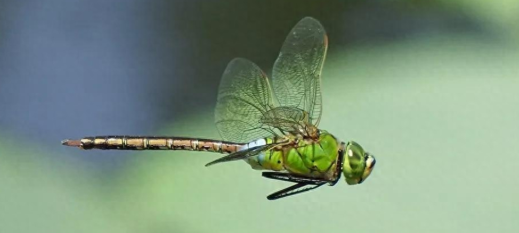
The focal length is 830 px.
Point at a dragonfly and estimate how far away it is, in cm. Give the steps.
Location: (270, 121)
Edge pixels: (62, 142), (369, 153)
Size in the image = sqrt((369 - 62)^2 + (153 - 142)^2) = 307 px
Real size ≈ 7.1 cm
Depth = focal length * real size / size in the image = 830 * 7.1 / 307 = 19.2 cm
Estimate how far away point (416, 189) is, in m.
0.232
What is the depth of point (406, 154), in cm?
23.8
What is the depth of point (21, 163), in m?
0.237
